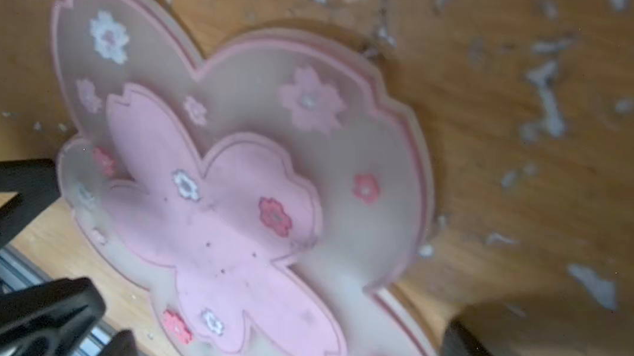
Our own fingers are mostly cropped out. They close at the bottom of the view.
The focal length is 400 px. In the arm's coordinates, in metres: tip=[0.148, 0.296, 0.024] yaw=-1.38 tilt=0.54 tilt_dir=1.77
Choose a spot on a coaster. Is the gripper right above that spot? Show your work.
Coaster: pixel (245, 214)
Spot straight below the gripper: (314, 292)
Gap right in the image ≈ -0.022 m
Gap up in the image ≈ 0.017 m
Image right, in the arm's axes = (cos(yaw), sin(yaw)) = (cos(-1.38), sin(-1.38)) = (0.190, -0.982)
Image up, in the arm's axes = (-sin(yaw), cos(yaw)) = (0.982, 0.190)
Move = gap right × image right + gap up × image up = -0.022 × (0.190, -0.982) + 0.017 × (0.982, 0.190) = (0.013, 0.025) m
Goal = tip + move = (0.148, 0.296) + (0.013, 0.025) = (0.161, 0.321) m
Distance to move = √(0.013² + 0.025²) = 0.028 m
Lined up (within 0.02 m)? 0.028 ≥ 0.02, so no
